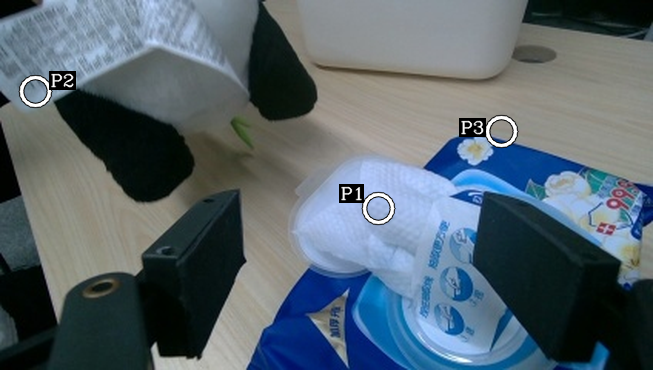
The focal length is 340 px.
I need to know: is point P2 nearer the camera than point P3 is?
Yes.
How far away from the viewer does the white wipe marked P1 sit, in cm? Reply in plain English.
Seen from the camera, the white wipe marked P1 lies at a depth of 17.2 cm.
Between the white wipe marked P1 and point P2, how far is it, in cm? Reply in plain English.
The actual distance between point P2 and the white wipe marked P1 is close to 17.0 cm.
